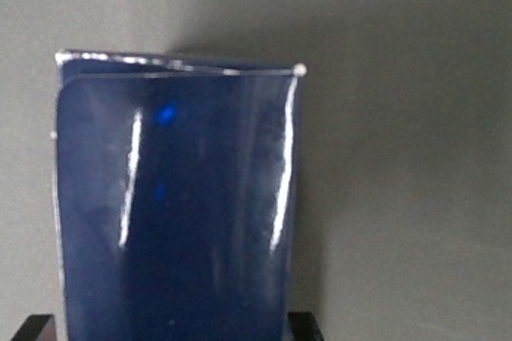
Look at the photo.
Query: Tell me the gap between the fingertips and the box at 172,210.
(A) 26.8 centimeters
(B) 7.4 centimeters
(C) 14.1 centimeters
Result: (B)
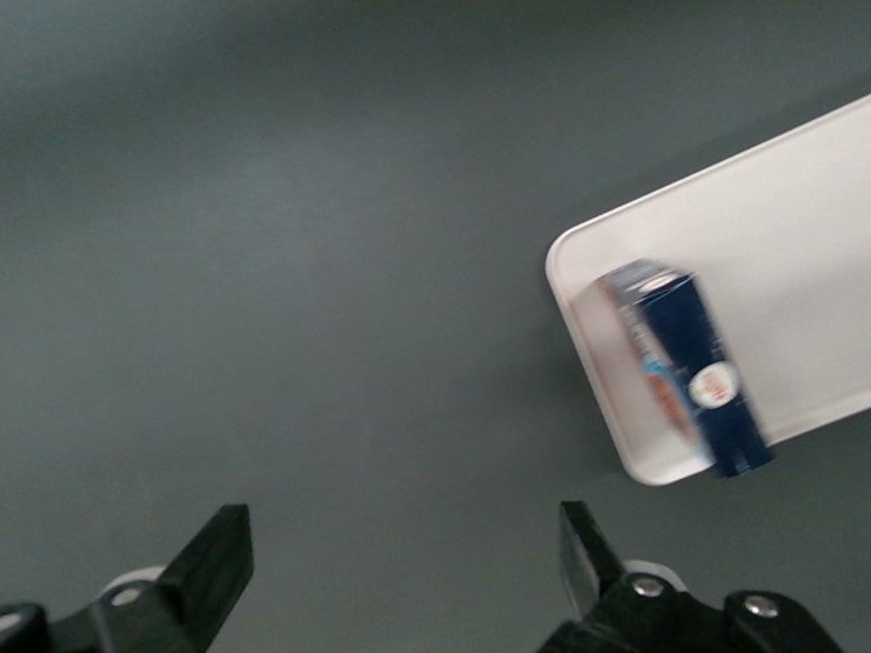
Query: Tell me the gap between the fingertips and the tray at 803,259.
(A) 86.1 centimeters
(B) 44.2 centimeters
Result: (B)
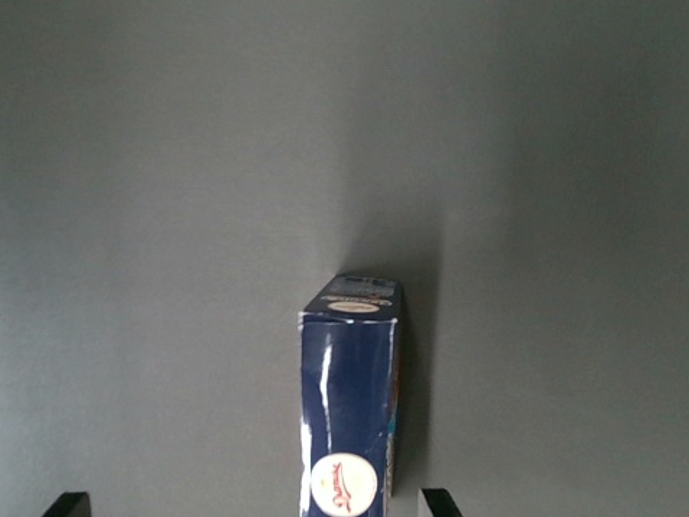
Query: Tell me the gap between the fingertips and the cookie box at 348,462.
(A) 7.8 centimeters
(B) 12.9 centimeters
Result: (A)
